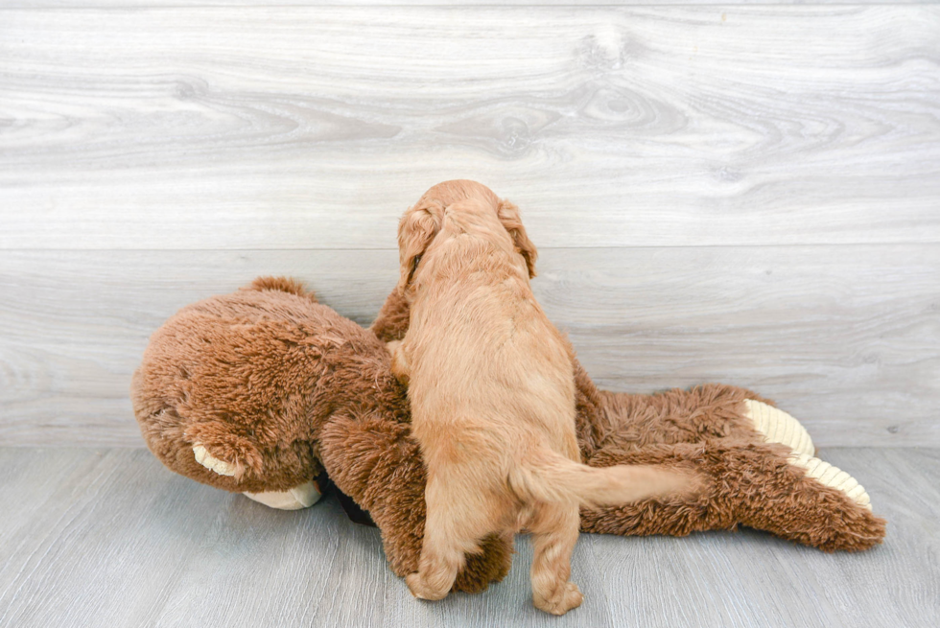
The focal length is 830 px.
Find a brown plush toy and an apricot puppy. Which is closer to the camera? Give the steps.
Brown plush toy: pixel (350, 422), depth ~ 73.1 cm
Apricot puppy: pixel (493, 396), depth ~ 63.6 cm
Compare the depths: 63.6 < 73.1
Closer to the camera: apricot puppy
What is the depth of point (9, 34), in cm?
79.5
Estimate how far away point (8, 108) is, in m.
0.812
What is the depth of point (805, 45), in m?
0.797
